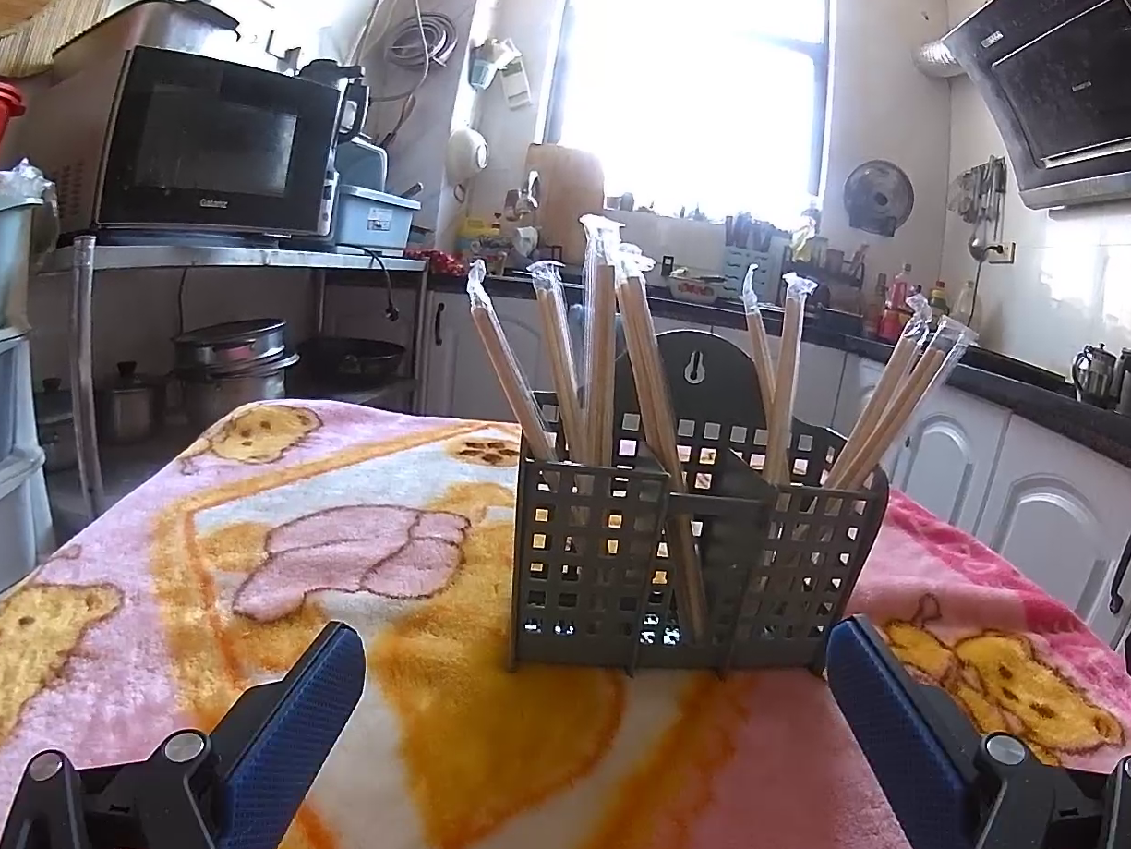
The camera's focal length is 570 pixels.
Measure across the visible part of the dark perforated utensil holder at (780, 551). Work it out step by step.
Actual size: about 17.4 cm
Edges: (695, 666), (706, 334)
Size in pixels = sqrt((706 - 695)^2 + (666 - 334)^2) = 332 px
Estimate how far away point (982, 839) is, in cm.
4.5
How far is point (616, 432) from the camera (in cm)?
29.9
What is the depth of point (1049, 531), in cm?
60.2
